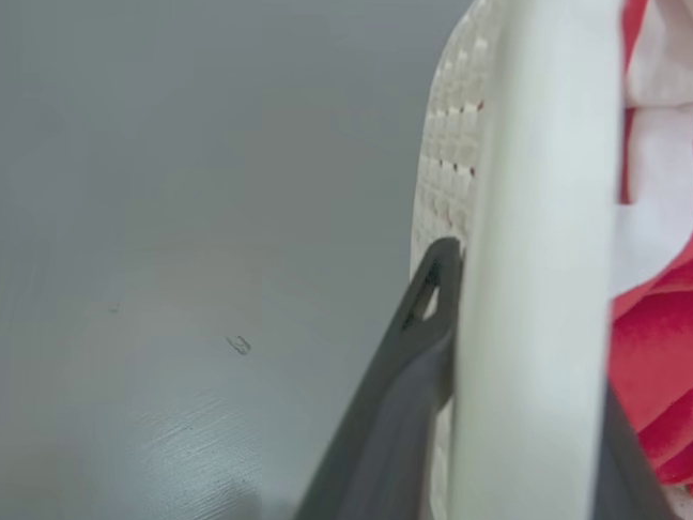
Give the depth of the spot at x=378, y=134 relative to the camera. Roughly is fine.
about 40 cm
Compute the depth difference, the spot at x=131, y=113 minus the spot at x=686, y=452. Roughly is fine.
about 23 cm
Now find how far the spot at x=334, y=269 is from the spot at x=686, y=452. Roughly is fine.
about 29 cm
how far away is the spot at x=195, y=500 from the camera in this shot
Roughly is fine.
about 42 cm
